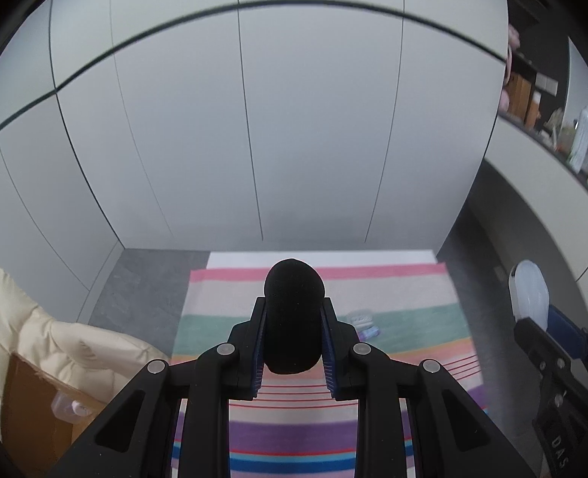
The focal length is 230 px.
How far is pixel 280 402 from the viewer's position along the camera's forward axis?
297mm

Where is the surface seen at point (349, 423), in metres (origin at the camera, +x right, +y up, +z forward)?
(0.086, -0.281, 0.268)

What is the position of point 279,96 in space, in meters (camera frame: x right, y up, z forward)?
(-0.042, 0.432, 0.608)

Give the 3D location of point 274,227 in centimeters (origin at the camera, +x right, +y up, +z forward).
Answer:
(-8.5, 4.8, 99.5)

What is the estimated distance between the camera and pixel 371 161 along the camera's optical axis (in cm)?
75.2

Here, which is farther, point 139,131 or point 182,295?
point 182,295

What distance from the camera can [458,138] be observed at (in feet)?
2.078

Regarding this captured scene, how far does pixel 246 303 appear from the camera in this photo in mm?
426

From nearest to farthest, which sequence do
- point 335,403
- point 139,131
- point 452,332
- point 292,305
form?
point 292,305
point 335,403
point 452,332
point 139,131

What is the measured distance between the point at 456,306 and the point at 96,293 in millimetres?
1501

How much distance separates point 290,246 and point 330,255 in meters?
0.575

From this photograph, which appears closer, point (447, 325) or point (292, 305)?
point (292, 305)

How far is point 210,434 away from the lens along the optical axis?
4.1 cm

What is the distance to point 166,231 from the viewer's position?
1040 millimetres

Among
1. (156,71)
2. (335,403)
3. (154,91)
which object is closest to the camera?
(335,403)

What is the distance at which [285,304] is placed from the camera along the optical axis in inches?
4.33

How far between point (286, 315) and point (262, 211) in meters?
0.849

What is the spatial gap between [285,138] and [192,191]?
43.6cm

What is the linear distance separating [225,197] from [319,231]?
41.8 cm

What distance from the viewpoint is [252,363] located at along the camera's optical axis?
73 millimetres

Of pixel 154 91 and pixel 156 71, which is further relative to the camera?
pixel 154 91

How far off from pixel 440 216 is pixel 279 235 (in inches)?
29.11

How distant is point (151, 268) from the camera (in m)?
1.040
